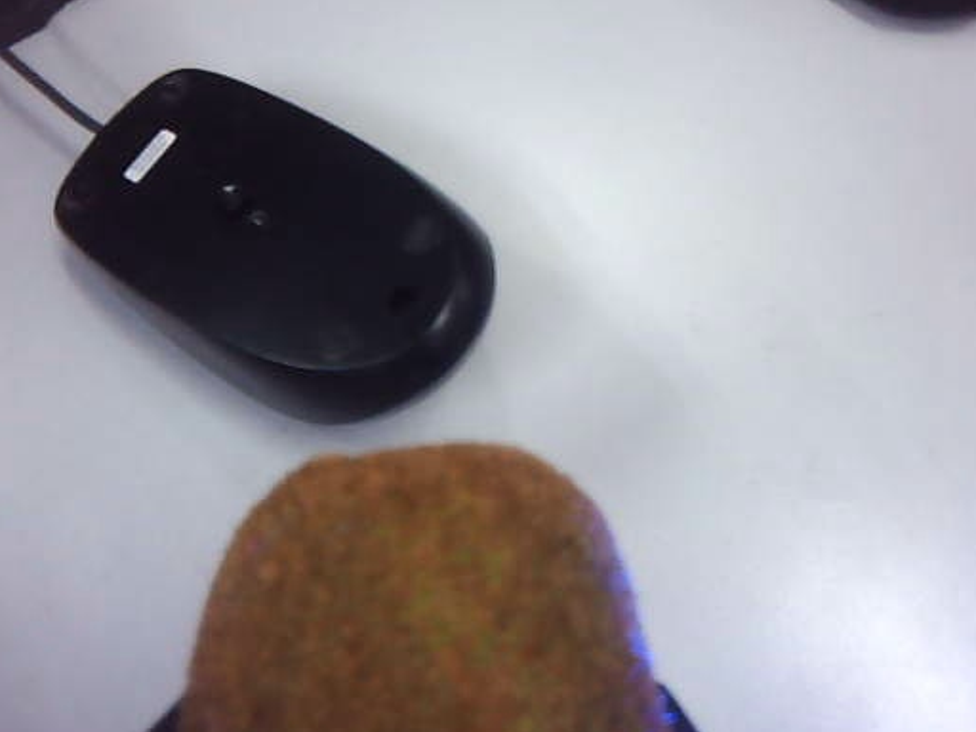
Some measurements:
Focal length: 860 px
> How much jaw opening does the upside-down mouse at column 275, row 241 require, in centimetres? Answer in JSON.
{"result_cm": 5.1}
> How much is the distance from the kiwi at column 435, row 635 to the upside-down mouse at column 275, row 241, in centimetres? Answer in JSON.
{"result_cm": 11.6}
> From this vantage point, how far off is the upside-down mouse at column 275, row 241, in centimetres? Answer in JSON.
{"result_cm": 17.1}
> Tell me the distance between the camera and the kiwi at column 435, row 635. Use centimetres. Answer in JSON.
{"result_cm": 7.3}
